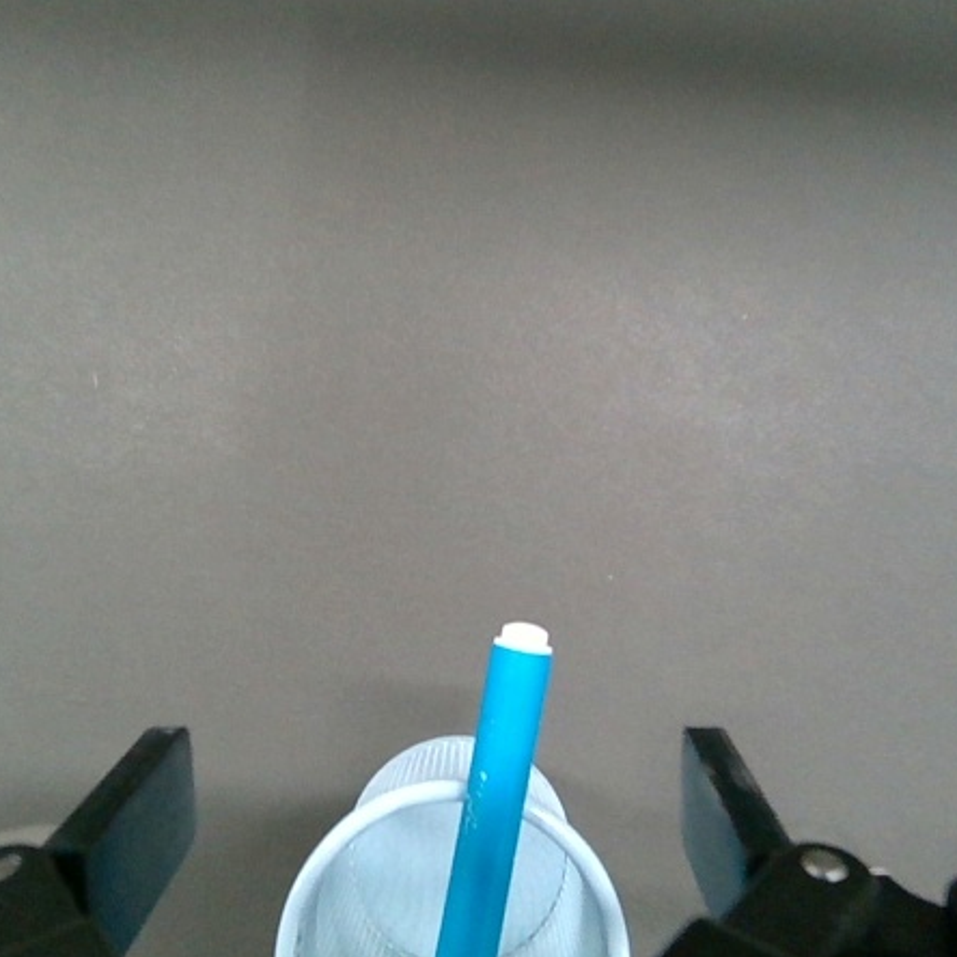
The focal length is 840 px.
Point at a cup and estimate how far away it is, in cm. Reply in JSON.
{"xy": [363, 912], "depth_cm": 28.1}
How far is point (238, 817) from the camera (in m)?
0.307
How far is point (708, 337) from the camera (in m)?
0.335
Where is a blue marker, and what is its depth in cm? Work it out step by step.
Location: (520, 658)
Edge pixels: (466, 796), (521, 807)
Span in pixels = sqrt((521 - 466)**2 + (807 - 796)**2) = 56 px
Actual span ~ 1.3 cm
Distance from the camera = focal length * actual span / span in pixels = 840 * 1.3 / 56 = 19.5 cm
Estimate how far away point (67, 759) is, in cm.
31.0
